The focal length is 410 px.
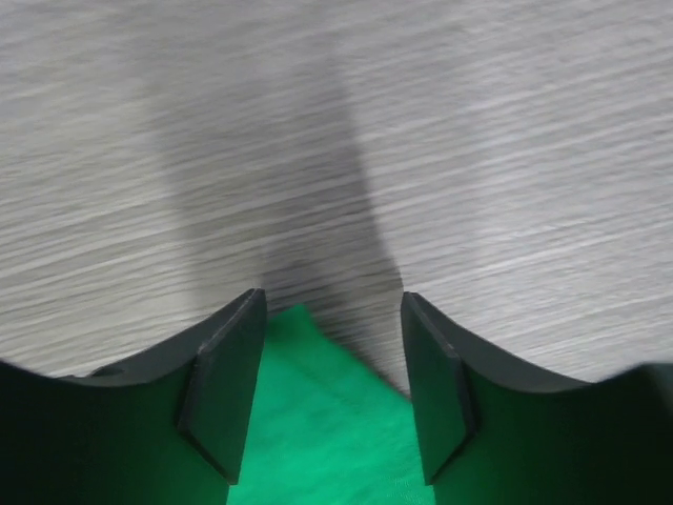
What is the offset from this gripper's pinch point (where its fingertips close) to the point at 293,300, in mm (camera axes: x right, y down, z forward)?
(-14, 0, 7)

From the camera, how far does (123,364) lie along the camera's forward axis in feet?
0.267

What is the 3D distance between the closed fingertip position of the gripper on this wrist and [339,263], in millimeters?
15

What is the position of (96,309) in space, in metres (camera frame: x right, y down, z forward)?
(-0.091, 0.022, 0.154)

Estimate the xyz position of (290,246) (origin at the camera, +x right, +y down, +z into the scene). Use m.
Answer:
(-0.017, -0.002, 0.151)

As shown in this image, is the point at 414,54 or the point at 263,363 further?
the point at 263,363

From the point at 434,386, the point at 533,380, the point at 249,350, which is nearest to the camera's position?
the point at 533,380

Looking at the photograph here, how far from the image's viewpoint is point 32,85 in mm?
134

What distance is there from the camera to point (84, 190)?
143mm

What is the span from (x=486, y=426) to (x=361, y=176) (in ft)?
0.321

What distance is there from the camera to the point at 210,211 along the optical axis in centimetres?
14.7

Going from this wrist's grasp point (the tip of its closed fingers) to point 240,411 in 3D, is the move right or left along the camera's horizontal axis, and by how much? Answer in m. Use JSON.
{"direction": "left", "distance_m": 0.025}

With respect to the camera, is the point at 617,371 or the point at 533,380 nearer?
the point at 533,380

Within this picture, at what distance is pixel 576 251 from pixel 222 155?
136mm

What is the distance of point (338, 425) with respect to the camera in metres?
0.168

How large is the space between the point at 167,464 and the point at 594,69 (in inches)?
6.63

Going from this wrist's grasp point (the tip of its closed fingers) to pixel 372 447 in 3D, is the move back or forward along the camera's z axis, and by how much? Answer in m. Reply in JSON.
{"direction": "forward", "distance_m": 0.022}

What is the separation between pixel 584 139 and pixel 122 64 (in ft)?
0.526

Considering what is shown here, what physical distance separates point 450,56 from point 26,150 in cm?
14.7

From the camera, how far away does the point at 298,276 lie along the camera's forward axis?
15.4 cm

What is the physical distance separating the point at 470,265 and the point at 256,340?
0.083 metres

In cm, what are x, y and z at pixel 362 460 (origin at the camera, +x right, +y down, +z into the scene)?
(1.0, 8.8, 17.3)

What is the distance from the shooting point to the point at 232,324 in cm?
10.9

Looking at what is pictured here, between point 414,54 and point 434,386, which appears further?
point 414,54

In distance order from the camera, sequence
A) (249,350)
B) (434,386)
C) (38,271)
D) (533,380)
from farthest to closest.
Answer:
(38,271)
(249,350)
(434,386)
(533,380)

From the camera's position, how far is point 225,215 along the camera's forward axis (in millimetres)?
147

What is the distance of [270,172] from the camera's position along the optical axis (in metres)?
0.144
